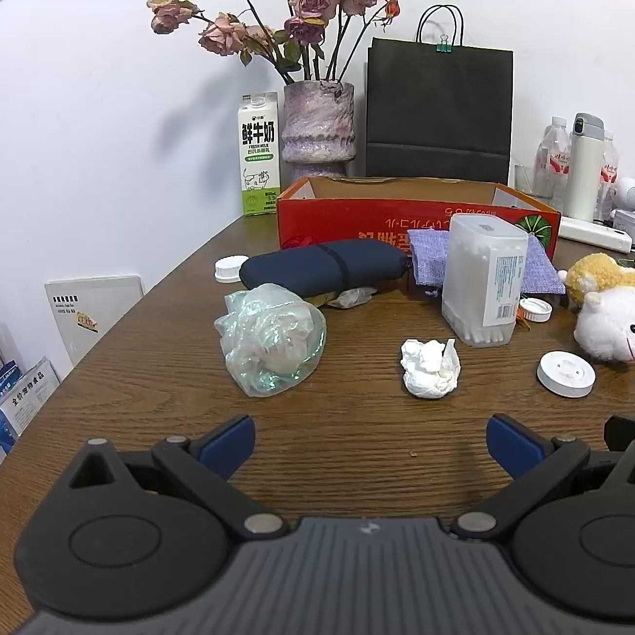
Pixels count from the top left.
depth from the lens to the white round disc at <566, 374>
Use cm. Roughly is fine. 21 cm
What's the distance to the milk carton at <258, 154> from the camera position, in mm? 585 mm
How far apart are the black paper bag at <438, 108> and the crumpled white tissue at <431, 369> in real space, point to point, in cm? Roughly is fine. 53 cm
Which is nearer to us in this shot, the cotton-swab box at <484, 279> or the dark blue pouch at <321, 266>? the cotton-swab box
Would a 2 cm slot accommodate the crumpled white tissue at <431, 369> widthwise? no
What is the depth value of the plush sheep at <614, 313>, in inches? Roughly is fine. 9 in
